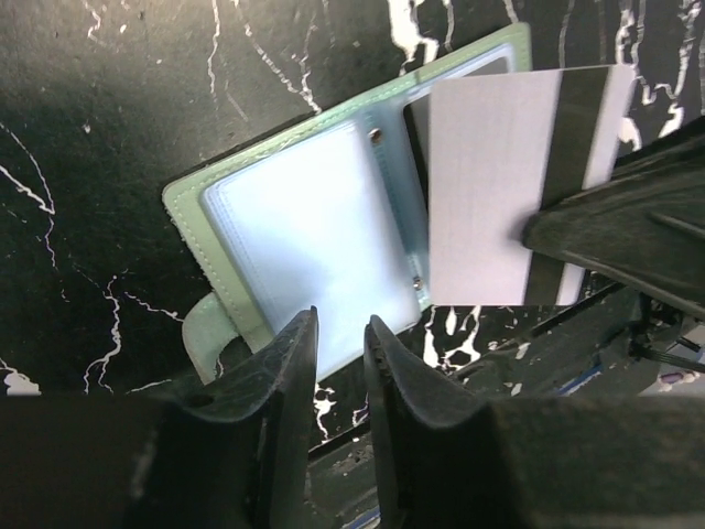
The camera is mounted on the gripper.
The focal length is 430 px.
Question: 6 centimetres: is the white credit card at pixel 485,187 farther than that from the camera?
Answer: Yes

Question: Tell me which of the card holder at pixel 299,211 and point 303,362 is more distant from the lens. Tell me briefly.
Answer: It would be the card holder at pixel 299,211.

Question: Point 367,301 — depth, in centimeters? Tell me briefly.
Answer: I'd estimate 18.3 centimetres.

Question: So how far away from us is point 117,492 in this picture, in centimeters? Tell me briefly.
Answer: 3.0 centimetres or so.

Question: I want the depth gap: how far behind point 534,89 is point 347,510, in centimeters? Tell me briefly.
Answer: Point 347,510 is farther by 13.0 centimetres.

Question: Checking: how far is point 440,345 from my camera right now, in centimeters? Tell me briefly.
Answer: I'd say 22.9 centimetres.

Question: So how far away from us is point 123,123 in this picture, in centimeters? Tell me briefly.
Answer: Roughly 12.6 centimetres from the viewpoint.

